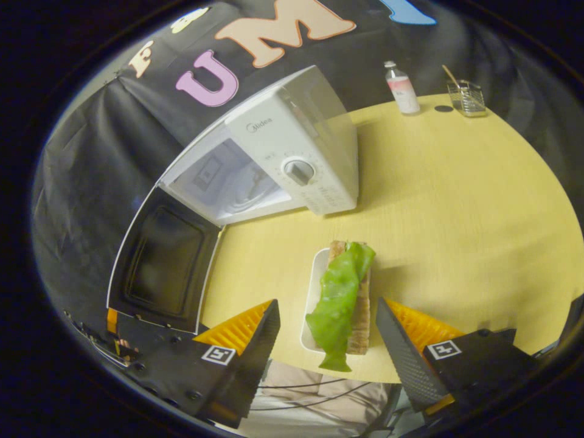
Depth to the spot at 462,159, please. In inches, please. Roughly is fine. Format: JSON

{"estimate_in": 9}

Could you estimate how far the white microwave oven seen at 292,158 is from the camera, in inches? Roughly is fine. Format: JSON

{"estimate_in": 9}

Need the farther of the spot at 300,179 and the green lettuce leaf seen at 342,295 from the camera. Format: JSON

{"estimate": "spot at 300,179"}

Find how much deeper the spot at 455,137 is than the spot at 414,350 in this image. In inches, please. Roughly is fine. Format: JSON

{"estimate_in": 8}

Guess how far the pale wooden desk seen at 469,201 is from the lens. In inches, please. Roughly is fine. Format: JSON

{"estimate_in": 8}

